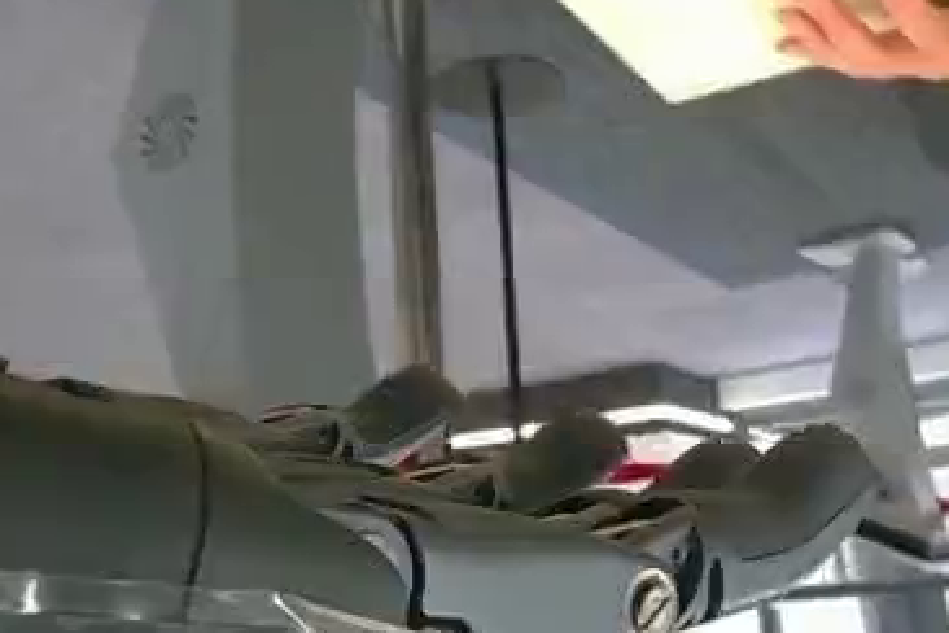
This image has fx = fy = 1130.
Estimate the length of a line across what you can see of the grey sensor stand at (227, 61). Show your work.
Physical size ≈ 25.5 cm
Endpoints: (139, 63), (362, 60)
Size in the image = √((362 - 139)² + (63 - 60)²) = 223 px
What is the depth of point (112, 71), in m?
2.127
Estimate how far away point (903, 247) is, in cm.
376.0
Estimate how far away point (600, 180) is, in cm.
297.8
